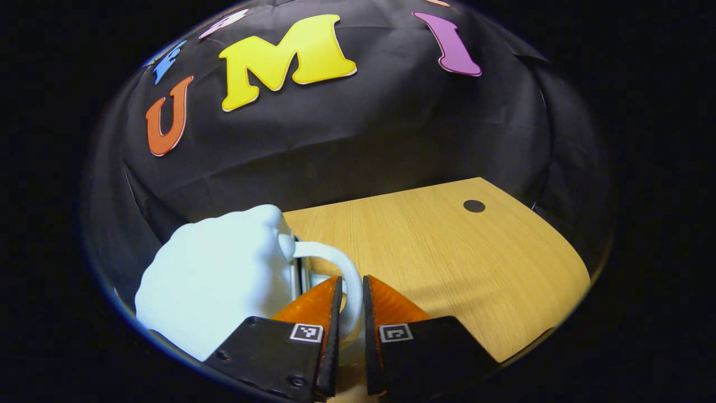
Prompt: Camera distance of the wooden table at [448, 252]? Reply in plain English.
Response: The camera is separated from the wooden table at [448, 252] by 0.257 meters.

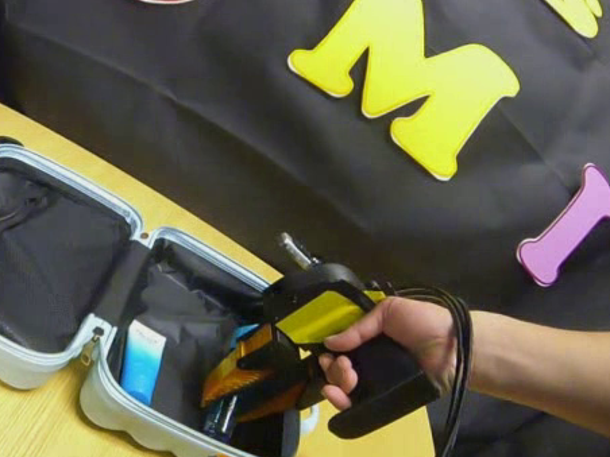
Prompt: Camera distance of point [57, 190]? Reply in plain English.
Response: The camera is separated from point [57, 190] by 0.460 meters.

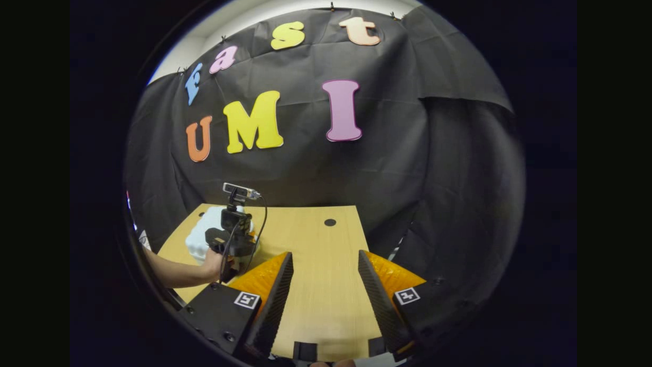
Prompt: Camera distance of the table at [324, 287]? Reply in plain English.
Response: The camera is separated from the table at [324, 287] by 0.473 meters.

